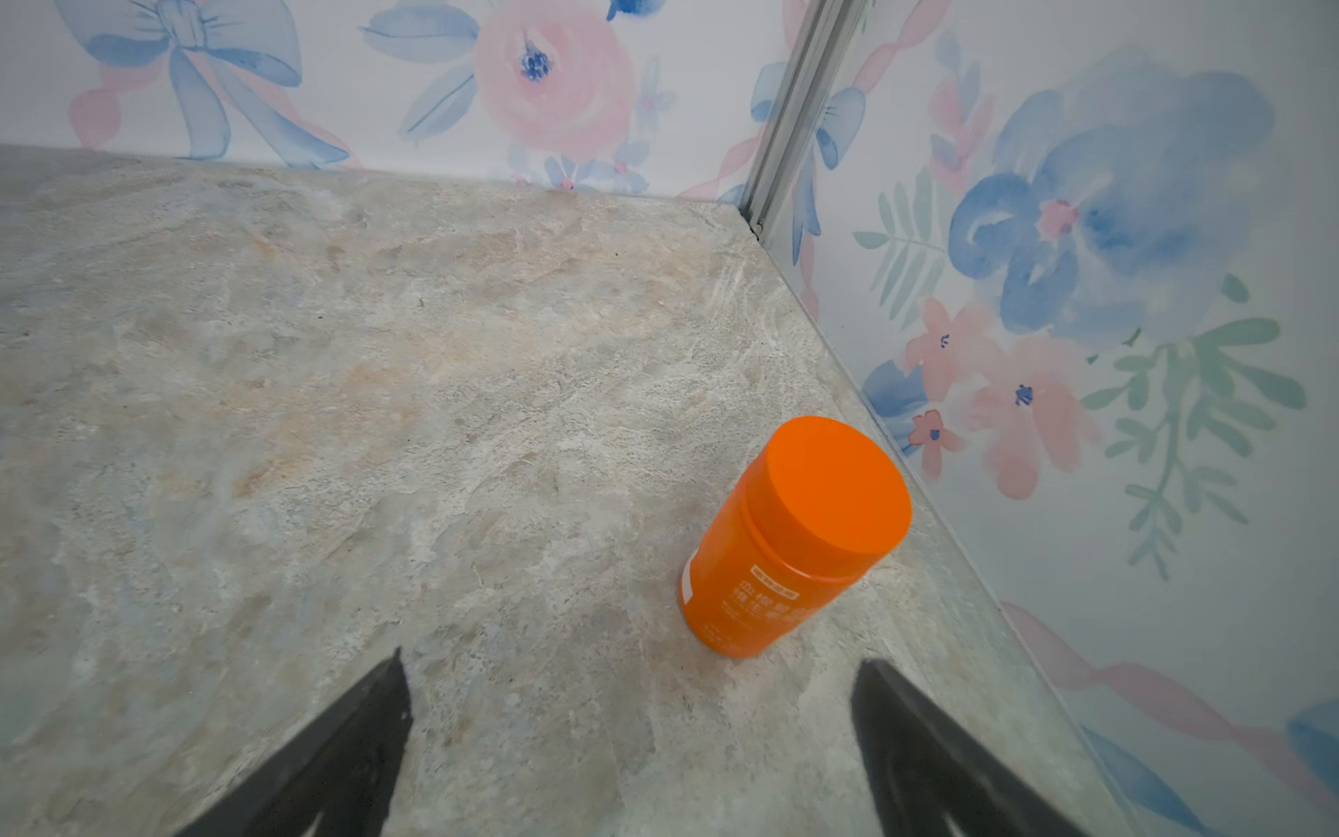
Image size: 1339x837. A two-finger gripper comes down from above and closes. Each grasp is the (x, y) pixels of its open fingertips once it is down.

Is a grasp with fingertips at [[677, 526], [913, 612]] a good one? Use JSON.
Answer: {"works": true}

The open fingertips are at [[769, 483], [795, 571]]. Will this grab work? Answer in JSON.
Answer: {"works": false, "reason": "too_narrow"}

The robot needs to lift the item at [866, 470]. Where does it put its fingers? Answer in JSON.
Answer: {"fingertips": [[727, 455], [878, 603]]}

